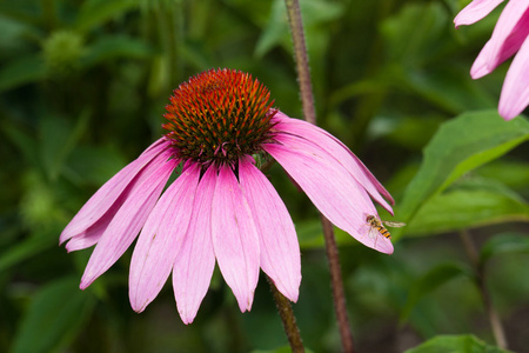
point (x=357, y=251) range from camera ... 507 millimeters.
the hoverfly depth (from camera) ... 287 millimeters.
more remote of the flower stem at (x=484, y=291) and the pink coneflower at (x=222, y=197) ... The flower stem.
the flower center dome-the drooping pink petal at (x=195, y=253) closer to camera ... The drooping pink petal.
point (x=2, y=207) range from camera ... 567 millimeters.
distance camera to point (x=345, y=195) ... 289 millimeters.
